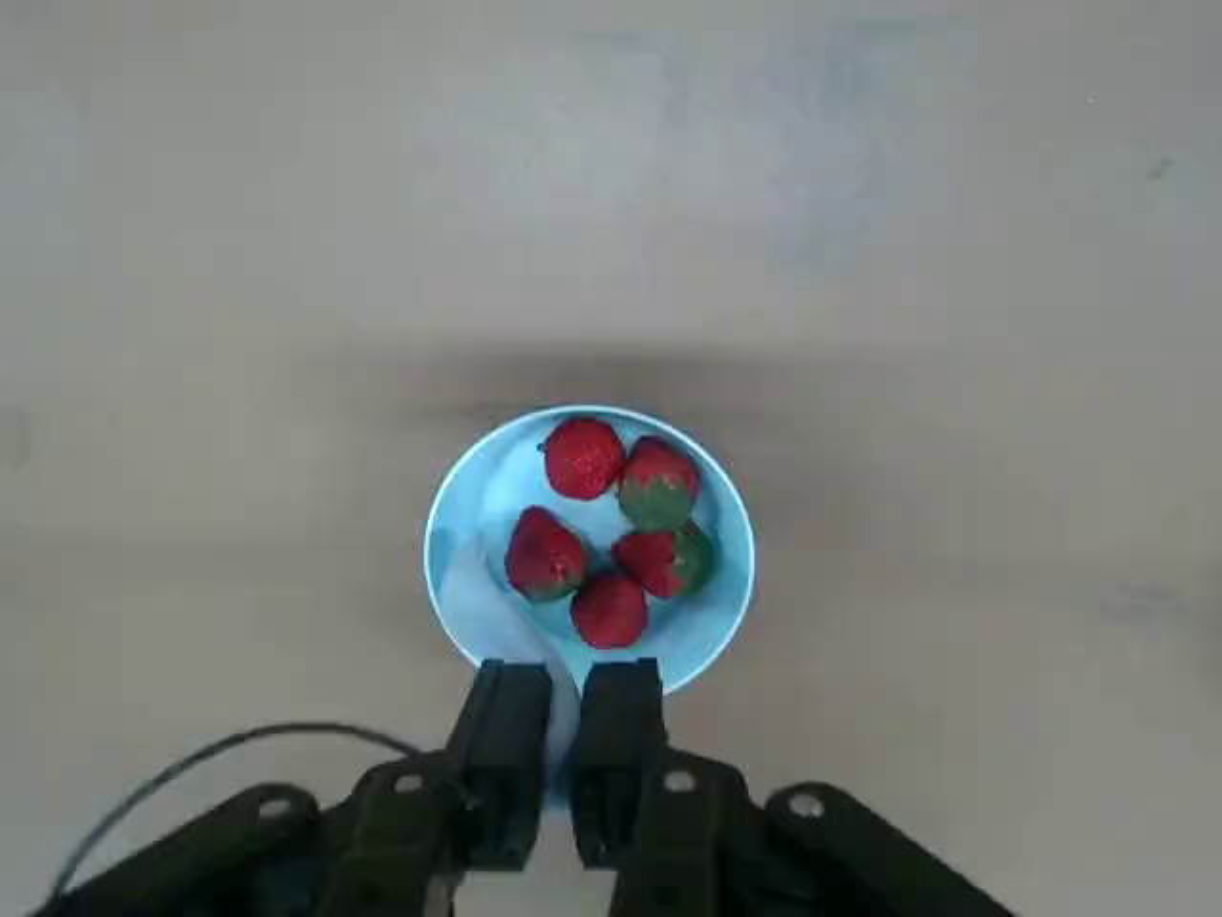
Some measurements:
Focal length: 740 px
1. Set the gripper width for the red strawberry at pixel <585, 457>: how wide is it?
3.0 cm
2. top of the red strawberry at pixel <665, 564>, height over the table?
3.5 cm
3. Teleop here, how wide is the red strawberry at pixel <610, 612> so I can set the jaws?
3.0 cm
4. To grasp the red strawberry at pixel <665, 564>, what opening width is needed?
3.4 cm
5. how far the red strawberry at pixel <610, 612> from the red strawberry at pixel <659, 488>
5.5 cm
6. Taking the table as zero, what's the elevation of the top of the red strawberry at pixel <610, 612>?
3.3 cm
